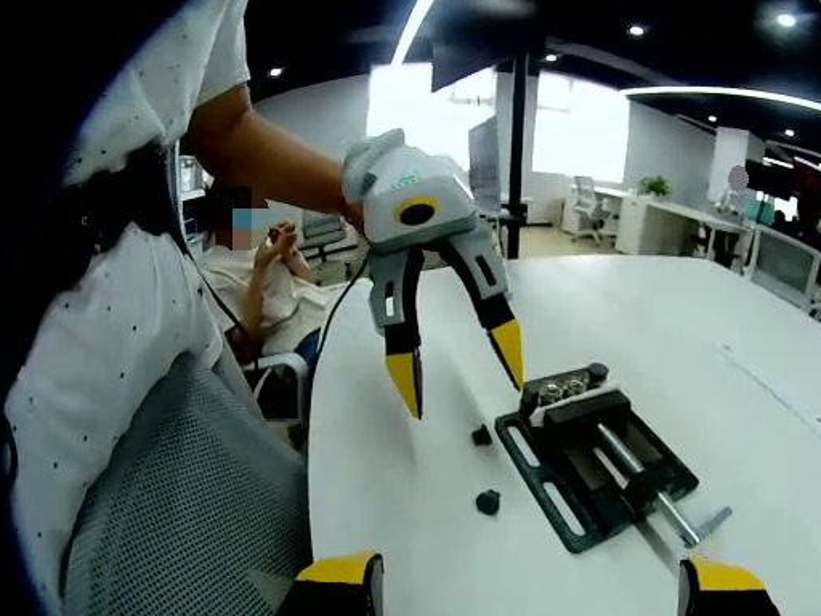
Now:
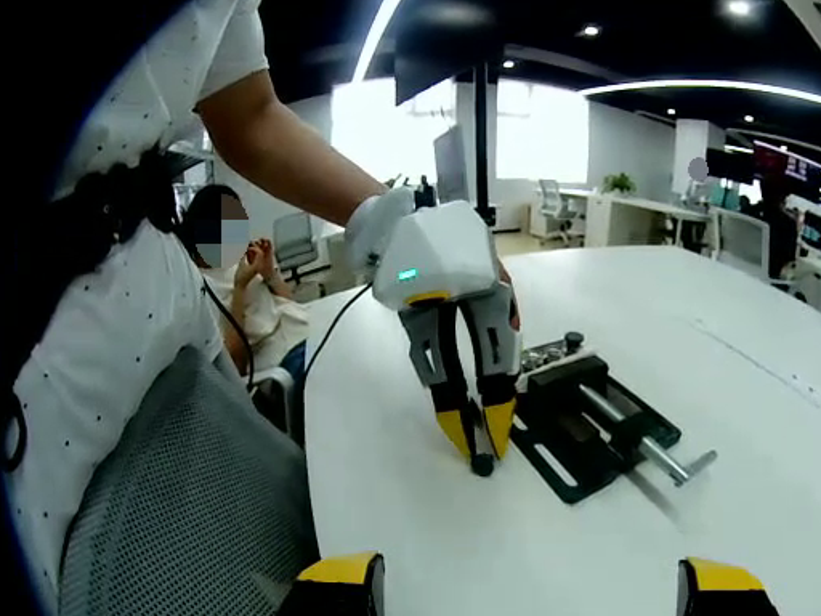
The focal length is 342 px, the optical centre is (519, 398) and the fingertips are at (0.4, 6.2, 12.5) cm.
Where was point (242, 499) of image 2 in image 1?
[238, 512]
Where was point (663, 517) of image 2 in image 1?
[668, 573]
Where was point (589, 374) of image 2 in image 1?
[610, 413]
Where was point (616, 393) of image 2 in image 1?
[636, 435]
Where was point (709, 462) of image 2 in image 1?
[723, 520]
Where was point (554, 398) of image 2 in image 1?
[569, 432]
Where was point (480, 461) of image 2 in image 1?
[486, 499]
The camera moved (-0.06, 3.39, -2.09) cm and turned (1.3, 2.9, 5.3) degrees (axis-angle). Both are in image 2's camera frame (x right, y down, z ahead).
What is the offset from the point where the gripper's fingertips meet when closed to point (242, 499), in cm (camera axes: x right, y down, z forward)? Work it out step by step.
Match in image 1: (238, 512)
Lens distortion: too large to triangulate
Depth: about 19.1 cm
Right of the camera: about -21.5 cm
Down from the camera: about 7.9 cm
Offset = (right, down, depth) - fingertips = (-21.5, 7.9, 19.1) - (0.4, 6.2, 12.5) = (-21.9, 1.7, 6.6) cm
Would closing now pinch that exact spot? no
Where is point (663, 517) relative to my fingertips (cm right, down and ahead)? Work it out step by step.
Match in image 1: (668, 573)
Lens distortion: too large to triangulate
Depth: about 23.7 cm
Right of the camera: about 11.1 cm
Down from the camera: about 9.2 cm
Offset = (right, down, depth) - fingertips = (11.1, 9.2, 23.7) - (0.4, 6.2, 12.5) = (10.7, 3.0, 11.2) cm
Would closing now pinch that exact spot? no
